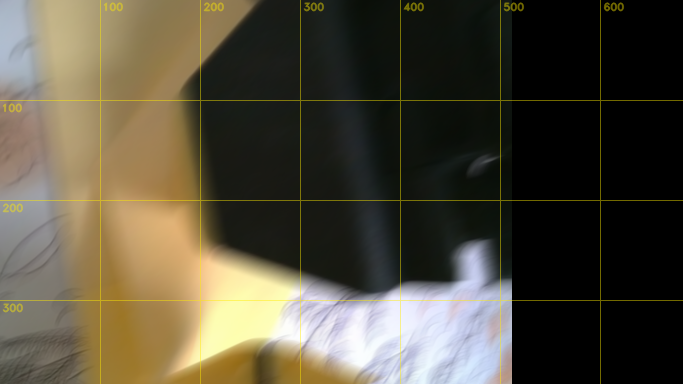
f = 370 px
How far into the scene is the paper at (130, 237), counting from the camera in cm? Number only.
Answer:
11.4
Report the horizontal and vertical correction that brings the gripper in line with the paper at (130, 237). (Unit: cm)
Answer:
4.1 to the left, 2.0 up
